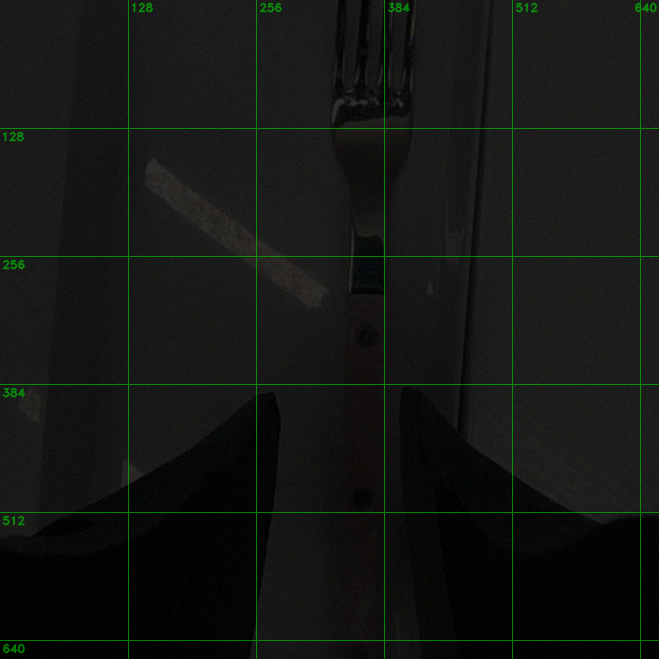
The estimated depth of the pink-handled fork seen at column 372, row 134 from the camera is 17.9 centimeters.
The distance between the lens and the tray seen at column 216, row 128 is 18.3 centimeters.
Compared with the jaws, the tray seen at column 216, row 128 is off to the left.
